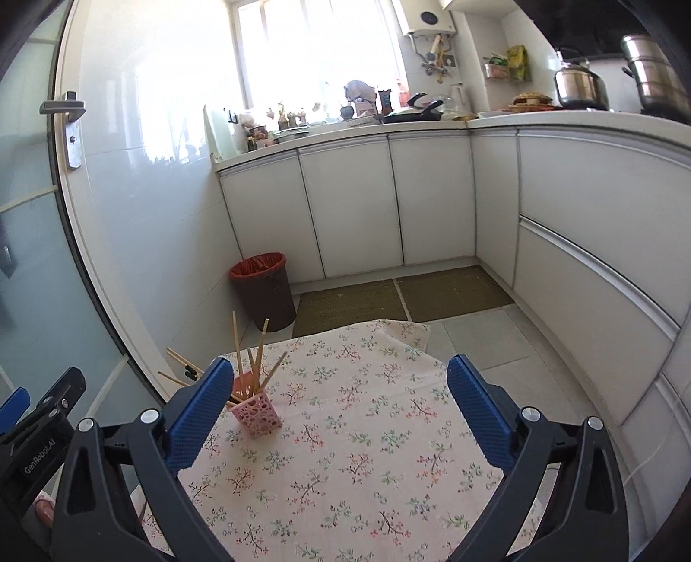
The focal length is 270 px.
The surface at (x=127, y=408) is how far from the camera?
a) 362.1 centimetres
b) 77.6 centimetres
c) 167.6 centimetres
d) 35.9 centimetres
d
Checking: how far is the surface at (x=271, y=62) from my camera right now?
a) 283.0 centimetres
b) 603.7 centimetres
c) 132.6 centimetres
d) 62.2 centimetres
c
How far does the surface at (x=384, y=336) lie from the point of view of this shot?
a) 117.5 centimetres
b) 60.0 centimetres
b
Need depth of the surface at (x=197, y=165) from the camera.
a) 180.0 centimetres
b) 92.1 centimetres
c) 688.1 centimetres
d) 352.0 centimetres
b
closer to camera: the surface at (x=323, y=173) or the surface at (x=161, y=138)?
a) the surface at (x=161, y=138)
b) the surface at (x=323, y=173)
a
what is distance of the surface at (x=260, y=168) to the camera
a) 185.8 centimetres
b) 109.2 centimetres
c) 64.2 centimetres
b
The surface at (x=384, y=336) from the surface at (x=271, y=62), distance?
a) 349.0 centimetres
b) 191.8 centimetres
b
